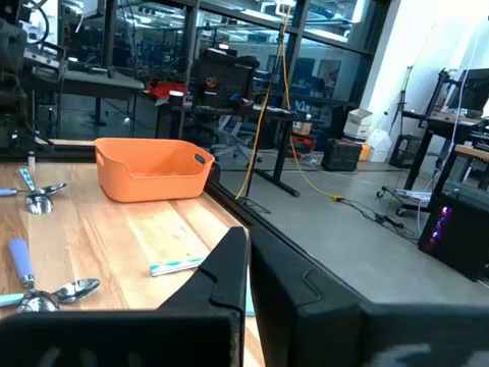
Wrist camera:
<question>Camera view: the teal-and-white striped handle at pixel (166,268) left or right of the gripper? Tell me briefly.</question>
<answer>My answer: left.</answer>
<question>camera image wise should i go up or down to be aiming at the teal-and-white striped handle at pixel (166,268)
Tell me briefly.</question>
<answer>Shift down.</answer>
